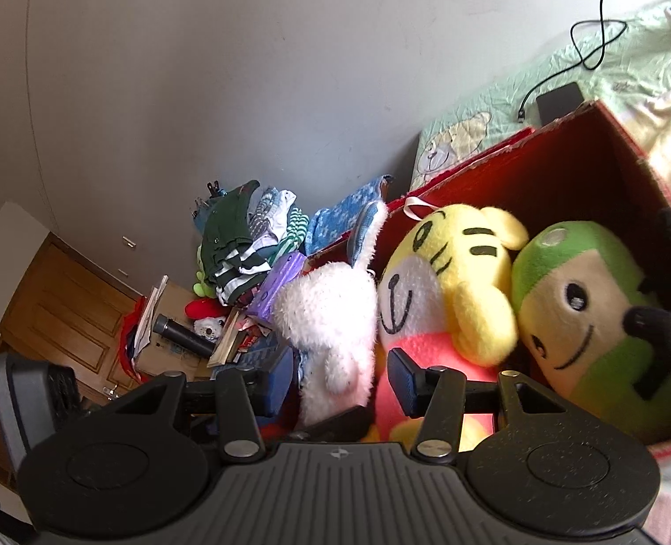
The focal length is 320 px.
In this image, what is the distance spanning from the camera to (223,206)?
742 millimetres

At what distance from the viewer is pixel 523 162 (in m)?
0.186

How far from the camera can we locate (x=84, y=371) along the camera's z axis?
1.849 metres

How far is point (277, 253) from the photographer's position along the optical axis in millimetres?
734

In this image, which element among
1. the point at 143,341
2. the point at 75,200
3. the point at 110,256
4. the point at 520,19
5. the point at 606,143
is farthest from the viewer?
the point at 110,256

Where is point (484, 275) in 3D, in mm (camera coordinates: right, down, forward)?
(78, 2, 161)

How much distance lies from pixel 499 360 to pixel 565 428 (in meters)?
0.101

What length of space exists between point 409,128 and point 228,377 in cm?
66.6

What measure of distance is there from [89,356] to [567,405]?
271.4 centimetres

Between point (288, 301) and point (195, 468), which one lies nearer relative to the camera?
point (195, 468)

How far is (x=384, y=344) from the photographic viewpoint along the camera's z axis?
20.3 centimetres

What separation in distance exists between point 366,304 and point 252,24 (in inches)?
24.58

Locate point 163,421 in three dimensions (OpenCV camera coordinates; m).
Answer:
(-0.038, 0.033, 0.061)

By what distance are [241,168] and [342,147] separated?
0.315 m

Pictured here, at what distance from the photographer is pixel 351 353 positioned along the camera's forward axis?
18.6 centimetres

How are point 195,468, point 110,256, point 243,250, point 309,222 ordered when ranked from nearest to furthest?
point 195,468, point 243,250, point 309,222, point 110,256

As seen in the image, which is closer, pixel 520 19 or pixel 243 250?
pixel 520 19

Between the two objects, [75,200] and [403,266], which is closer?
[403,266]

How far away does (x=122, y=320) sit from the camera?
6.990 feet

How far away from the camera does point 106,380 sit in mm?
1925

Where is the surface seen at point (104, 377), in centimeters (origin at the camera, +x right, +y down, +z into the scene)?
(-172.0, 78.0, 192.6)

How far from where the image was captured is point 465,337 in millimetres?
155

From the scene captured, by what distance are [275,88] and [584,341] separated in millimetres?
719
